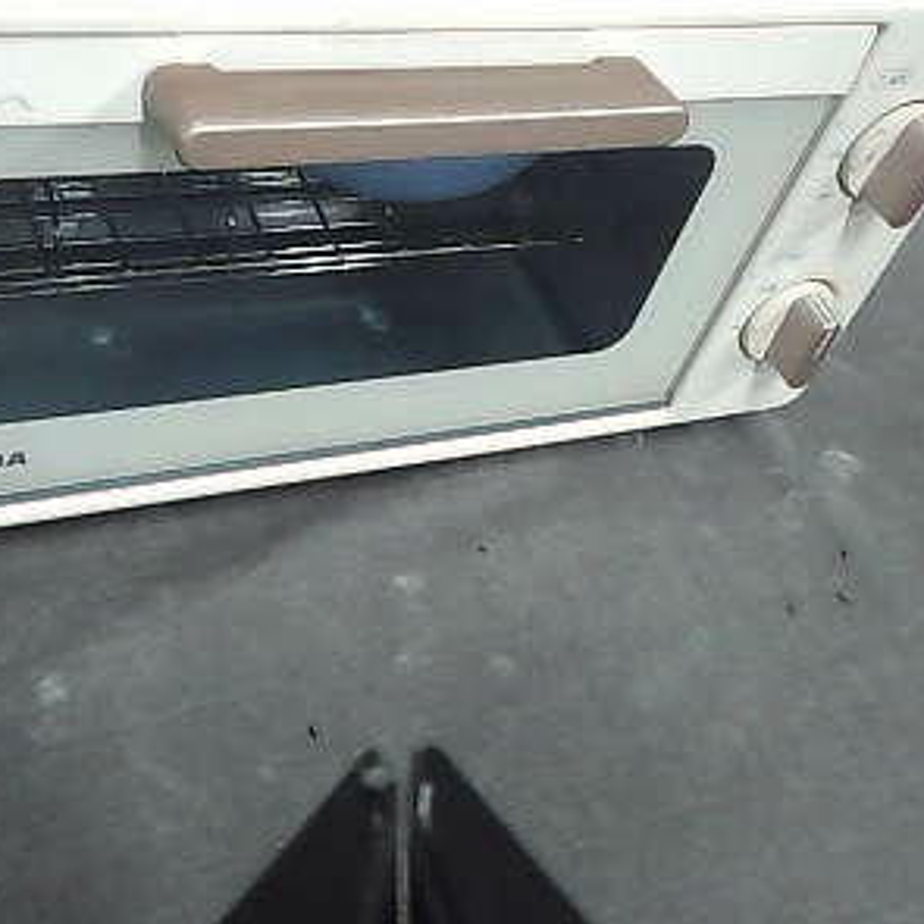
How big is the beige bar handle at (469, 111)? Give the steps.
Real span: about 13.2 cm
Endpoints: (148, 116), (684, 108)
Span in pixels = sqrt((684 - 148)^2 + (116 - 108)^2) = 536 px
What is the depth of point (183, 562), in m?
0.462
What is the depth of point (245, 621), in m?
0.454
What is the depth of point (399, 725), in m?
0.444
